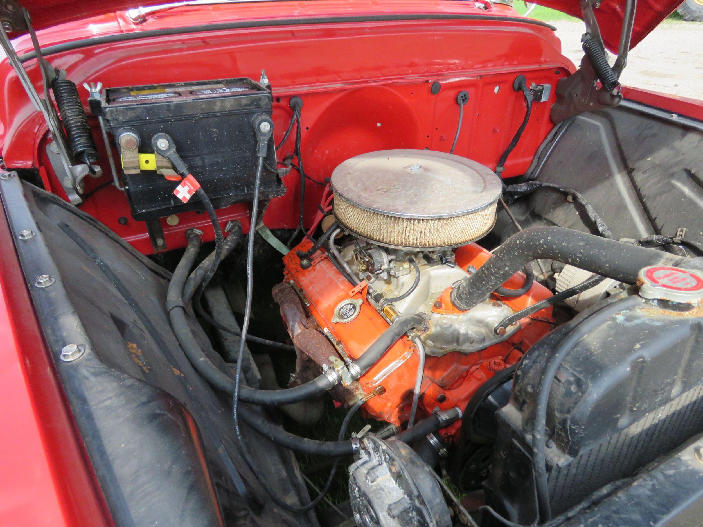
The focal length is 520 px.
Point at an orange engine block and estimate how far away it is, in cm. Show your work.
Location: (403, 353)
Endpoints: (284, 318), (515, 362)
Size in pixels = √((515 − 284)² + (362 − 318)²) = 235 px
True size ≈ 47.4 cm
Distance = focal length × true size / size in pixels = 520 × 47.4 / 235 = 104.9 cm
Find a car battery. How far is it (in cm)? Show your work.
Location: (195, 140)
Endpoints: (105, 129), (275, 150)
Size in pixels = √((275 − 105)² + (150 − 129)²) = 171 px
True size ≈ 31.0 cm
Distance = focal length × true size / size in pixels = 520 × 31.0 / 171 = 94.3 cm
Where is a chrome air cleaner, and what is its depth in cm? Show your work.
Location: (415, 199)
Endpoints: (335, 193), (496, 201)
Size in pixels = √((496 − 335)² + (201 − 193)²) = 161 px
True size ≈ 31.4 cm
Distance = focal length × true size / size in pixels = 520 × 31.4 / 161 = 101.4 cm
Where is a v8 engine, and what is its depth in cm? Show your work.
Location: (403, 279)
Endpoints: (398, 150), (413, 420)
Size in pixels = √((413 − 398)² + (420 − 150)²) = 270 px
True size ≈ 54.6 cm
Distance = focal length × true size / size in pixels = 520 × 54.6 / 270 = 105.2 cm
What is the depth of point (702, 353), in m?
0.670
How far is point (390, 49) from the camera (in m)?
1.200
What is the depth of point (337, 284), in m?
1.144
